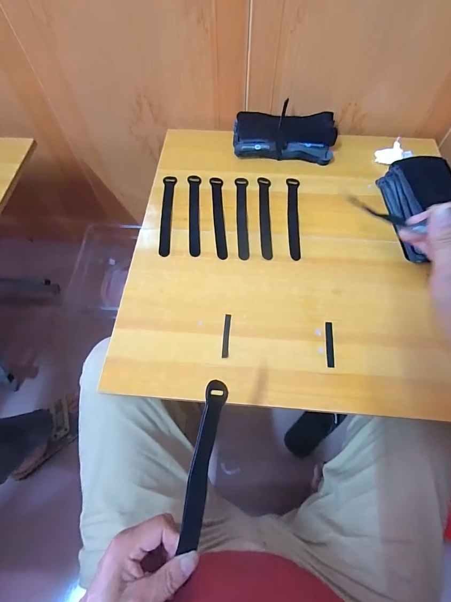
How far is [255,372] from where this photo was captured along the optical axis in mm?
431

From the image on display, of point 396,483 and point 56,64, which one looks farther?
point 56,64

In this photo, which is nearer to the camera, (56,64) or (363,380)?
(363,380)

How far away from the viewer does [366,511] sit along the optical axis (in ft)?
1.38

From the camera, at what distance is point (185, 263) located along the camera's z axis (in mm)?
522

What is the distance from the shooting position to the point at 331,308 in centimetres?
47.7

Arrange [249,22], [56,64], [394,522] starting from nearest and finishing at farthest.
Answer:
[394,522] → [249,22] → [56,64]

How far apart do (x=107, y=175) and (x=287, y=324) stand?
716 mm

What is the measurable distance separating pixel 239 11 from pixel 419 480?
2.601 ft

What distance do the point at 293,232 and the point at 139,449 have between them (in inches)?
17.07

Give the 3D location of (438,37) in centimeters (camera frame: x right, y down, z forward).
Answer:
(37.0, -45.8, 52.0)

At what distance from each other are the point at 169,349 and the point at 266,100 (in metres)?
0.56

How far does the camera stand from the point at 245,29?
540 millimetres

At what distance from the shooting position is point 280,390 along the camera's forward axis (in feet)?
1.37

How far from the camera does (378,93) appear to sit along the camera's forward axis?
23.99 inches

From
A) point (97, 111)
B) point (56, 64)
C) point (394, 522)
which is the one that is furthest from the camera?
point (97, 111)

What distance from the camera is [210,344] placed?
45.4 cm

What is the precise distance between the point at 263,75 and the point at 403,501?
769mm

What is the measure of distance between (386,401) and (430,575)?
20.5 centimetres

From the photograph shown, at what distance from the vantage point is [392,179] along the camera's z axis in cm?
55.1

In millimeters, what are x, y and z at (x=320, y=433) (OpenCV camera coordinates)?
(260, 363, 821)

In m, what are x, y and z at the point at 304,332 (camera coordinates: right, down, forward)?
(0.121, 0.048, 0.458)
